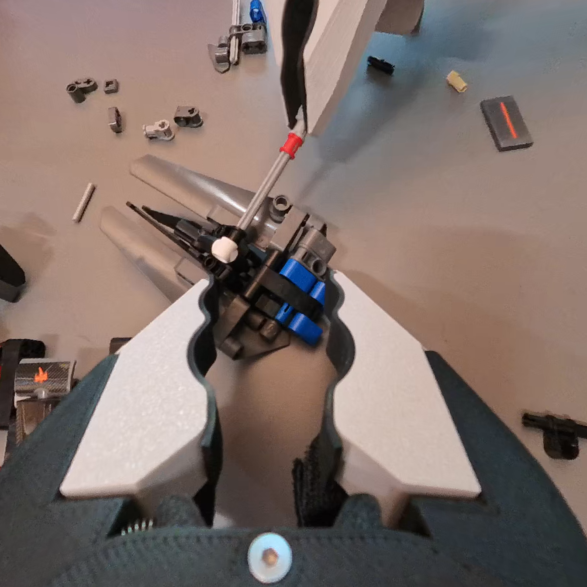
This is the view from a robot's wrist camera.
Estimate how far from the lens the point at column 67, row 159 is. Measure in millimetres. Close to 203 millimetres.
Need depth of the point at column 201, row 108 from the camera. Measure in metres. 0.212 metres, roughly.
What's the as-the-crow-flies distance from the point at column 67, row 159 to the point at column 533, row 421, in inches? 10.5 inches
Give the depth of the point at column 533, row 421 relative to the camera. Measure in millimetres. Somewhere near 139 millimetres.
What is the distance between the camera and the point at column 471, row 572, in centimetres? I'd estimate 4.7 centimetres.
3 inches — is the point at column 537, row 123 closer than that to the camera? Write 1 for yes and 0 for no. 0
